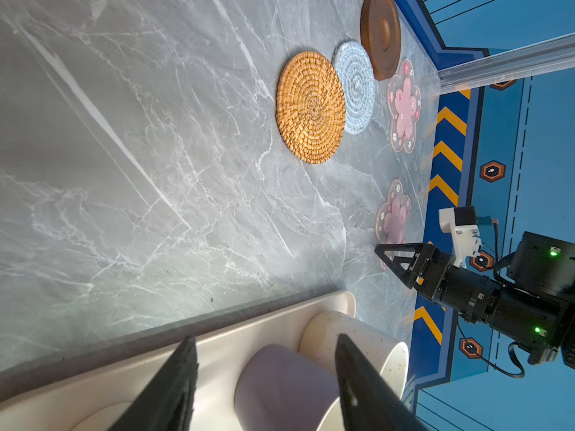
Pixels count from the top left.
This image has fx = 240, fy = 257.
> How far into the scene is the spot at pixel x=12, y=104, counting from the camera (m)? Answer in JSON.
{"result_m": 0.107}
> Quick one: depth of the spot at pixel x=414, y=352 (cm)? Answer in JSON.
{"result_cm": 70.0}
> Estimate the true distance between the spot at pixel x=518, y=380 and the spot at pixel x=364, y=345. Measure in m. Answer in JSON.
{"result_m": 0.563}
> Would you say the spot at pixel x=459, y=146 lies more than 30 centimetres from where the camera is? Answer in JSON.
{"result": true}
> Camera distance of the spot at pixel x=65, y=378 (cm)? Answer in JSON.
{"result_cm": 13.4}
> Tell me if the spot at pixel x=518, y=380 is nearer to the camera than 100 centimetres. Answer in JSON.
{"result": true}
